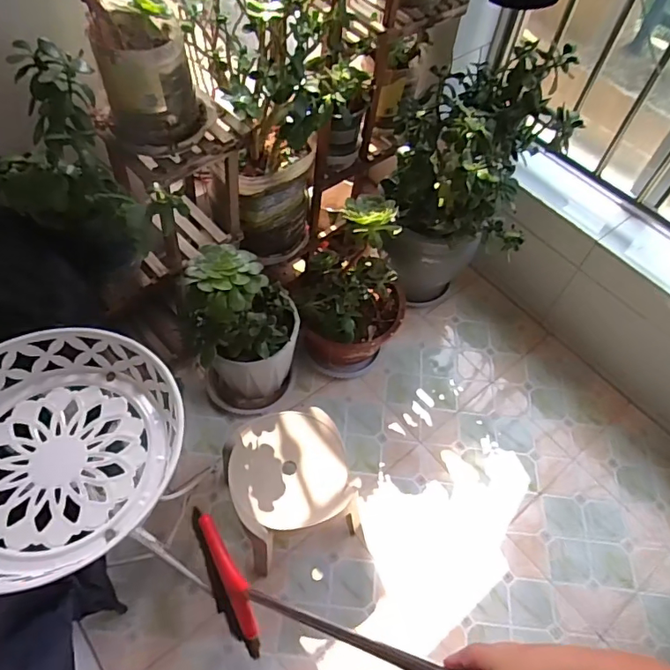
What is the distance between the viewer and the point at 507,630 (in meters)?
1.15

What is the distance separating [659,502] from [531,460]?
0.33 meters

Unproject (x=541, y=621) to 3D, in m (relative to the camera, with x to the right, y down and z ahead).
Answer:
(0.472, 0.653, 1.162)

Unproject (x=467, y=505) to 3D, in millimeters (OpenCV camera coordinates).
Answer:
(342, 439, 1311)

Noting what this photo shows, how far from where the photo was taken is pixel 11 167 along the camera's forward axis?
2.643 ft

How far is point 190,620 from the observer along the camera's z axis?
3.745 ft

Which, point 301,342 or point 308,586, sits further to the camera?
point 301,342

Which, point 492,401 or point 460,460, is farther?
point 492,401

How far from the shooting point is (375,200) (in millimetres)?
1077

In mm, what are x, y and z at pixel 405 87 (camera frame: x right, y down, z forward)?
(196, -681, 1403)

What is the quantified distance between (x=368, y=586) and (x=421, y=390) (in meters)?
0.55

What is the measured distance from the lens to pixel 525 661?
41.0 centimetres

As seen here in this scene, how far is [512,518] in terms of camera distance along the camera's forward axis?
128.8 cm

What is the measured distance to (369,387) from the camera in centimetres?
149.0

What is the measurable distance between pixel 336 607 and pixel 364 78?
1.24m

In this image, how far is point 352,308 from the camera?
133.7 cm

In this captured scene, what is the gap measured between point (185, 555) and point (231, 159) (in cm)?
88.9

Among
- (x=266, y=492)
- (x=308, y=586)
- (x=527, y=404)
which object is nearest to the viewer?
(x=266, y=492)

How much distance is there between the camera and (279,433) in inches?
43.62

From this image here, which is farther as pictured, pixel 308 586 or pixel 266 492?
pixel 308 586

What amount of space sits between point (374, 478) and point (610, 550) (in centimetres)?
60.9

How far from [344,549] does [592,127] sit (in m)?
1.38

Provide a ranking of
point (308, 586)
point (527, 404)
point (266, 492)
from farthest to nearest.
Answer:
point (527, 404) → point (308, 586) → point (266, 492)
